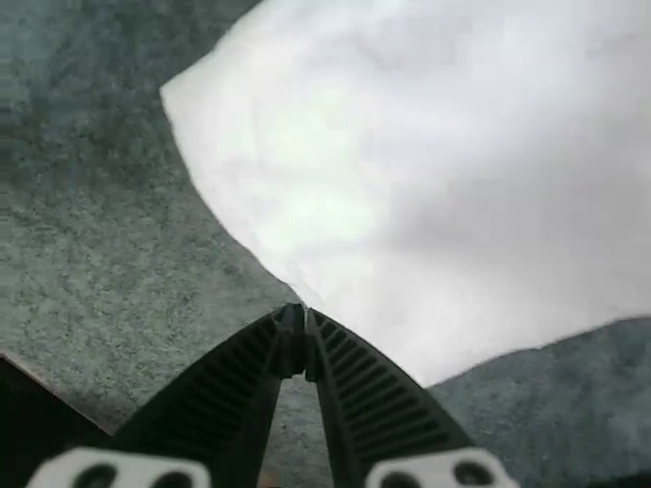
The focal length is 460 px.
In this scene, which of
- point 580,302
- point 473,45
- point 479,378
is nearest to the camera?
point 473,45

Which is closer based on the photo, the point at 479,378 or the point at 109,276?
the point at 109,276

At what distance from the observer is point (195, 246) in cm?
20.3

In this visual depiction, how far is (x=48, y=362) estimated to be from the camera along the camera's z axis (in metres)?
0.24

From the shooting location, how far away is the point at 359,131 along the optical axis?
0.17m

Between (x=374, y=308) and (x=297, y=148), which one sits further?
(x=374, y=308)

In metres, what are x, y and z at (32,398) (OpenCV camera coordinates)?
(-0.162, 0.082, 0.245)

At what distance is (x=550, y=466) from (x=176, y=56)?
0.28m

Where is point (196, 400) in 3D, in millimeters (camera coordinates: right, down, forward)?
(-28, 31, 92)

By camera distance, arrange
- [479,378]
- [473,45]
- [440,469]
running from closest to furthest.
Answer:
[440,469]
[473,45]
[479,378]

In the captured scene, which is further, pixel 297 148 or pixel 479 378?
pixel 479 378

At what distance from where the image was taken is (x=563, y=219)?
7.48 inches

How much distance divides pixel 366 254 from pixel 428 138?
2.17 inches

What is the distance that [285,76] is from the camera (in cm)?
16.7

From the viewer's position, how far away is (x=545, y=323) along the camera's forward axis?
21.5cm

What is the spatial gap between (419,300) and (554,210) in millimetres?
68

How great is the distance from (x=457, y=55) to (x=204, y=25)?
0.09 metres

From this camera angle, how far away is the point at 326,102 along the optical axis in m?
0.17

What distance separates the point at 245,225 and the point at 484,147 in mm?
102

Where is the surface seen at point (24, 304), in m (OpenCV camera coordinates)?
(-0.149, 0.029, 0.220)

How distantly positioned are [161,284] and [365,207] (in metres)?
0.10

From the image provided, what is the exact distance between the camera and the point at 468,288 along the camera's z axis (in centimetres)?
20.6

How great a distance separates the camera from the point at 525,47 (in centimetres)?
15.9
